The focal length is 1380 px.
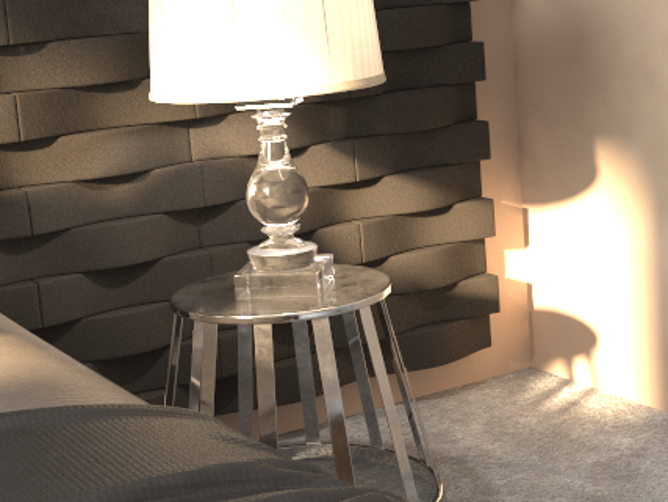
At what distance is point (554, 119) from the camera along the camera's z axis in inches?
137

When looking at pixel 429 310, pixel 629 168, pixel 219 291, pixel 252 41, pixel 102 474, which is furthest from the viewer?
pixel 429 310

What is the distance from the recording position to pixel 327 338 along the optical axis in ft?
8.56

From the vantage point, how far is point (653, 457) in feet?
9.89

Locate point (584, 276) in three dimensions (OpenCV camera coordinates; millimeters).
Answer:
(632, 62, 3475)

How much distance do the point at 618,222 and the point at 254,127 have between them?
3.01 feet

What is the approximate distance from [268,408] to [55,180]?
73cm

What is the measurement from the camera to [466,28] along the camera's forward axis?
135 inches

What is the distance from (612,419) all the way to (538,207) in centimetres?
62

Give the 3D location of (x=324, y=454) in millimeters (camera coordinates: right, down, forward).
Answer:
(-22, 463, 3165)

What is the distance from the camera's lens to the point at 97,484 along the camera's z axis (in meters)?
1.35

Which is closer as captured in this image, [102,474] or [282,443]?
[102,474]

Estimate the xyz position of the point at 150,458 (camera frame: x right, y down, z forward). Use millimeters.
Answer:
(-188, 213, 1428)

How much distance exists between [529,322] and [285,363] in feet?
2.62

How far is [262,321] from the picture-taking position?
2575 mm

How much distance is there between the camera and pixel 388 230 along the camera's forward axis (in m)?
3.36

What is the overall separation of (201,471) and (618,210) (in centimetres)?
216

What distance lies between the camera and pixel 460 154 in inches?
135

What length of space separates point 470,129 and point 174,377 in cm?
111

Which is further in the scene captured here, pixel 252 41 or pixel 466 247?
pixel 466 247

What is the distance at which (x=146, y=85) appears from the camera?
299cm

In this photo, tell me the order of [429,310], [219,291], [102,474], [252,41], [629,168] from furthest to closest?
[429,310] > [629,168] > [219,291] > [252,41] > [102,474]

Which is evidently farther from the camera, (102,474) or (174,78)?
(174,78)
